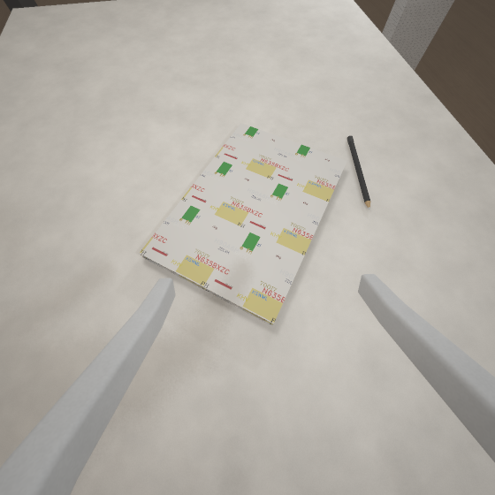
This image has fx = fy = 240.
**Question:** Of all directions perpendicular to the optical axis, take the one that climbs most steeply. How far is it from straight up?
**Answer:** 64°

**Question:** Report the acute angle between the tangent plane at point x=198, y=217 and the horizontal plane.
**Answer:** 0°

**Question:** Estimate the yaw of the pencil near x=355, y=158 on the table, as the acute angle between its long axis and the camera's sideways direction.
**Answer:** 89°

